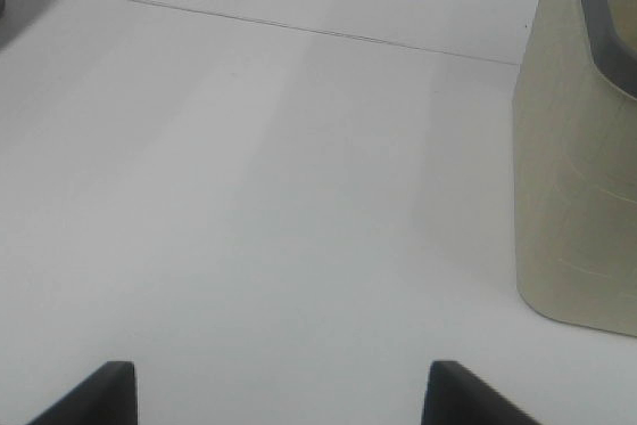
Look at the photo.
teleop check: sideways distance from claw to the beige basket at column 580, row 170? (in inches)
7 inches to the right.
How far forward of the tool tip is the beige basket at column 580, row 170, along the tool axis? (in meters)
0.23 meters.
